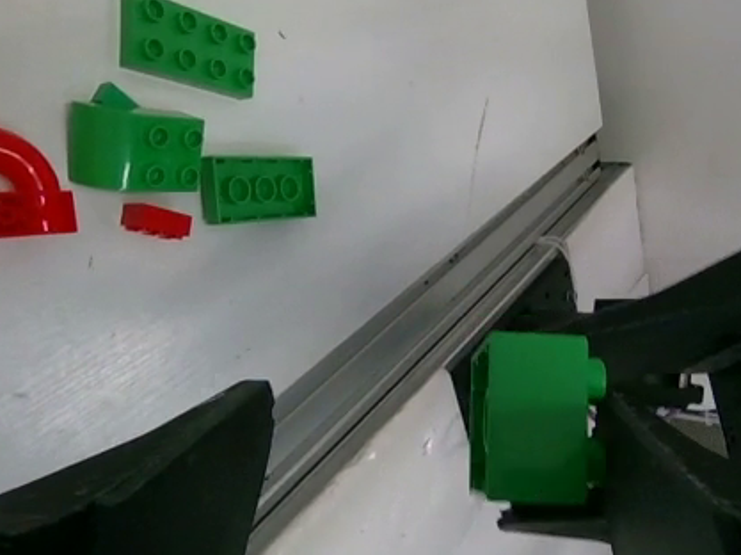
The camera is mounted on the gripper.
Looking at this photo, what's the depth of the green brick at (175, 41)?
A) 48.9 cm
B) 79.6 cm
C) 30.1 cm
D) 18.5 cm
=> C
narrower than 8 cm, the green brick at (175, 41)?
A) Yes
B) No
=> A
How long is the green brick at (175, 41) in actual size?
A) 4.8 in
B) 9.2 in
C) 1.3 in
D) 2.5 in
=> D
